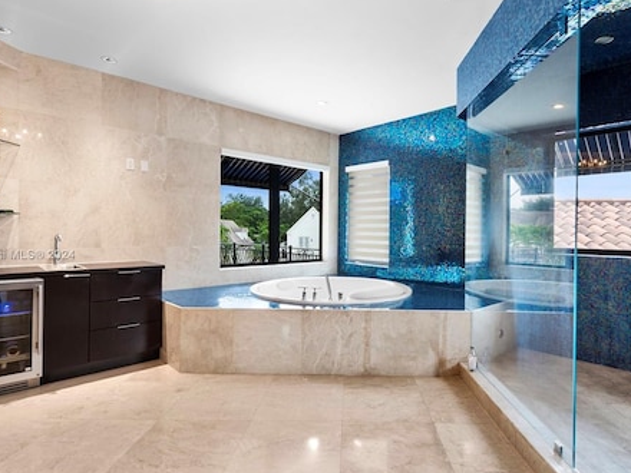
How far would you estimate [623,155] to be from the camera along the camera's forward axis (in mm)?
3254

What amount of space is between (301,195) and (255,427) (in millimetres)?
3869

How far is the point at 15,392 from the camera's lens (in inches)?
122

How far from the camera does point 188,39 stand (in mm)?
3273

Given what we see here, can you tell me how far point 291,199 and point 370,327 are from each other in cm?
288

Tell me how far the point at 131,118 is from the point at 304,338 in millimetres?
2810

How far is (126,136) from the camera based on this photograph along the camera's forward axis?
4161 millimetres

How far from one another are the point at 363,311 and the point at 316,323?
0.41 metres

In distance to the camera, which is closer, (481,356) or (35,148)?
(481,356)

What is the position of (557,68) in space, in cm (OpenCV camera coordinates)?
(143, -99, 226)

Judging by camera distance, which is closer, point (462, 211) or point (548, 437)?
point (548, 437)

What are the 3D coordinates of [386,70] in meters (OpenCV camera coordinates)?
(0.68, -1.53, 3.70)

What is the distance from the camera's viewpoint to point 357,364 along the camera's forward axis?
3.25 metres

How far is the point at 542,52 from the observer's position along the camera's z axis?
2.41 meters

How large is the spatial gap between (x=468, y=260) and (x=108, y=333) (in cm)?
338

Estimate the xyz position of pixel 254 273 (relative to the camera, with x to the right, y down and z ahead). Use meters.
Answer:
(-0.76, 0.48, 5.15)

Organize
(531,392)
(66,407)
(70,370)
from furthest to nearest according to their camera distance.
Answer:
(70,370)
(66,407)
(531,392)

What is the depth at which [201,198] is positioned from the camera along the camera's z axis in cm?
466

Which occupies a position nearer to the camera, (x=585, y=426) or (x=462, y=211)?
(x=585, y=426)

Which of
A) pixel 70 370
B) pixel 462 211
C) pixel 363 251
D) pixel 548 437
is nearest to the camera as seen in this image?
pixel 548 437

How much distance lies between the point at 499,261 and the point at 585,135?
1634mm

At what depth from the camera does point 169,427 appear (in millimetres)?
2414

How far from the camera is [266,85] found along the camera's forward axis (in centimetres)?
416
